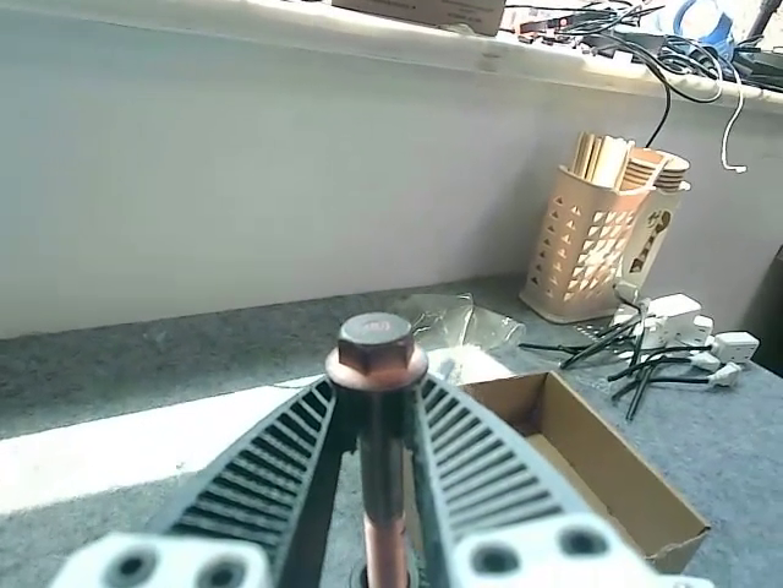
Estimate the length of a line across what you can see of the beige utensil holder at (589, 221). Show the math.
Real span ≈ 15.6 cm
Edges: (562, 323), (599, 187)
Span in the image = √((599 − 562)² + (323 − 187)²) = 141 px
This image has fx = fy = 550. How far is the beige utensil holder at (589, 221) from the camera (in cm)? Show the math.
Depth = focal length × real span / span in the image = 550 × 15.6 / 141 = 60.9 cm
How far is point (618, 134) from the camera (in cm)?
68.3
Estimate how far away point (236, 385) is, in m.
0.44
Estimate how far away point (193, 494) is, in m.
0.09
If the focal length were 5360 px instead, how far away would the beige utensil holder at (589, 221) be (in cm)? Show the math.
Depth = focal length × real span / span in the image = 5360 × 15.6 / 141 = 593.0 cm
